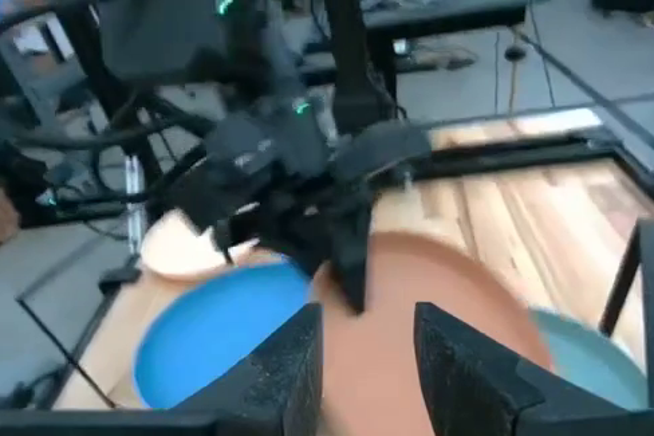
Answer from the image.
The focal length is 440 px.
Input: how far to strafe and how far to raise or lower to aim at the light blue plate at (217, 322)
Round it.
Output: left 12 centimeters / down 16 centimeters
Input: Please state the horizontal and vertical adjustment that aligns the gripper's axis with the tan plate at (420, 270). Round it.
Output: right 5 centimeters / down 8 centimeters
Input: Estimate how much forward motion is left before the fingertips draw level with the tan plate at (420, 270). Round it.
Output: 20 centimeters
